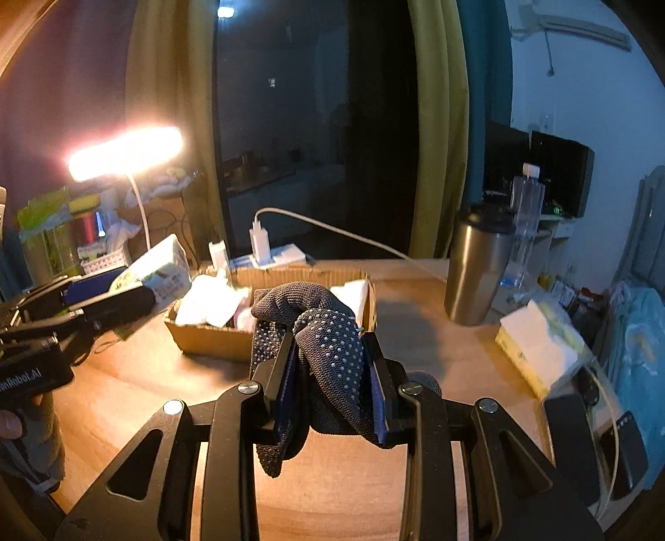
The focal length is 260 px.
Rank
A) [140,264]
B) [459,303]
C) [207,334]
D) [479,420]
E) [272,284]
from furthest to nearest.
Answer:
[272,284] > [459,303] > [207,334] > [140,264] > [479,420]

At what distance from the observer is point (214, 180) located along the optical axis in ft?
1.69

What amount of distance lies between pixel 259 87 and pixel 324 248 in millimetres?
602

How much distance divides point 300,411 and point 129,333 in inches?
4.65

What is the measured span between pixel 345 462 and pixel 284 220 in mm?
742

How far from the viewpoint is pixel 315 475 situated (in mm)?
181

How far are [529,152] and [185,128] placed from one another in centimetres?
170.8

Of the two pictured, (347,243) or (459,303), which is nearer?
(459,303)

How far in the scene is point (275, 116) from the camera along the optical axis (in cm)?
68.1

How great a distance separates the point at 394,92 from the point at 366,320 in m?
0.83

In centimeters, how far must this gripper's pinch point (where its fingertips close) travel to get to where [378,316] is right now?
25.5

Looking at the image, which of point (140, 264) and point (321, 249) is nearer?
point (140, 264)

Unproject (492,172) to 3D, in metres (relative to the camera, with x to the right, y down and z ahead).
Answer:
(0.875, -0.536, 1.095)

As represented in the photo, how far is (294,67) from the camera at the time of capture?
0.62 m

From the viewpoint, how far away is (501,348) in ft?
0.94

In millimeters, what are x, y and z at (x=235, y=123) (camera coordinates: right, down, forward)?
(-282, -450, 644)

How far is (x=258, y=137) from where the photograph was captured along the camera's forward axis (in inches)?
27.29

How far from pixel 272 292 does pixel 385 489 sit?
0.20m

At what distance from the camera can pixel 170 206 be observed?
408 mm

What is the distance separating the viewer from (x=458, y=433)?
61mm

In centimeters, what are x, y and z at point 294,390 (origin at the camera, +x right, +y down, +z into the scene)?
(-1.4, 4.6, 9.2)

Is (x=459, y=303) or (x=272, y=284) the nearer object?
(x=459, y=303)

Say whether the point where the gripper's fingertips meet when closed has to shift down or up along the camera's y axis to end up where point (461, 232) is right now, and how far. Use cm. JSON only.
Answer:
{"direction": "up", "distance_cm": 8.6}

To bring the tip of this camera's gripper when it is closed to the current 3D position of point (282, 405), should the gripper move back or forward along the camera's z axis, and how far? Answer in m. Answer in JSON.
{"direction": "back", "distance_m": 0.055}

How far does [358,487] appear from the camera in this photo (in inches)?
6.58

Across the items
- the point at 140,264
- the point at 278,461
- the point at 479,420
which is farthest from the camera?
the point at 140,264

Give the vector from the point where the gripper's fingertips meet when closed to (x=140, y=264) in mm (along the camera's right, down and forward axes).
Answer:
(-124, -41, 5)
